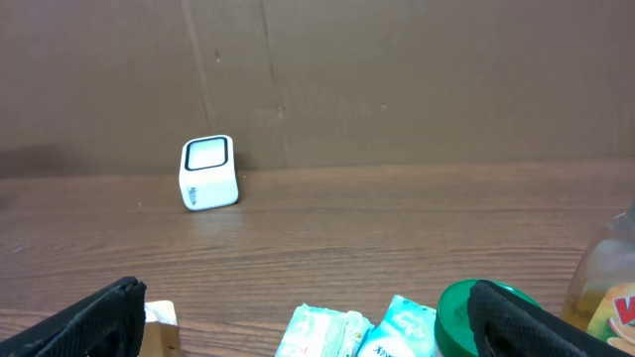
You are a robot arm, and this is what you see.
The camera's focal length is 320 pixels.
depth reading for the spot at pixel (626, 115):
51.7 centimetres.
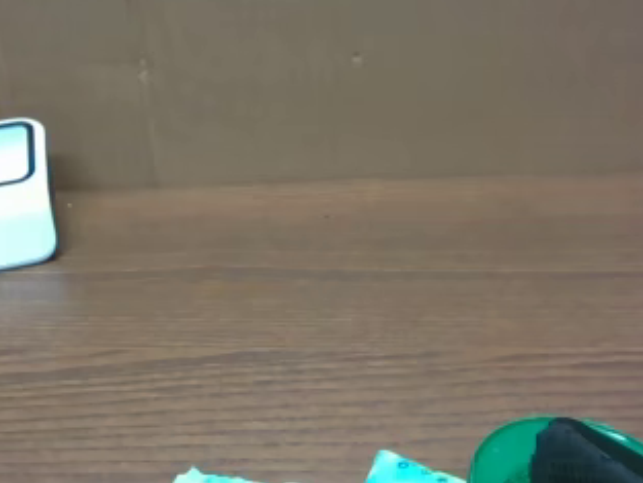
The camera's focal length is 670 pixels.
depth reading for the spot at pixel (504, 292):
46.0 centimetres.
